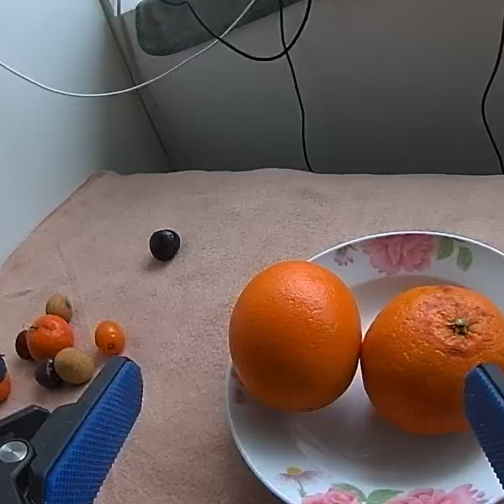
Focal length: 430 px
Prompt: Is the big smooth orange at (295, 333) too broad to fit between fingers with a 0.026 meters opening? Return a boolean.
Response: true

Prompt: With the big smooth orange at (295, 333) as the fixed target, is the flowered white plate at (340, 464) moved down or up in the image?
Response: up

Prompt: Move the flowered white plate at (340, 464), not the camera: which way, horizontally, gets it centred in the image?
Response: left

